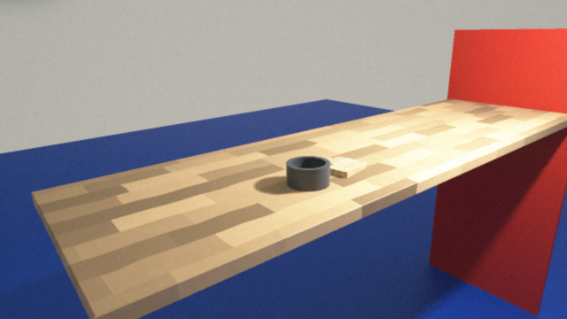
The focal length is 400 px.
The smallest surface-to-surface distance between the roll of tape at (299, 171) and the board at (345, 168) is 31 millimetres.
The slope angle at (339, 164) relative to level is 0°.
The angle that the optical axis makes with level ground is 18°.
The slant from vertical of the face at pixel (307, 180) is 0°.
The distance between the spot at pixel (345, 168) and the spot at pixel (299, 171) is 149 millimetres.
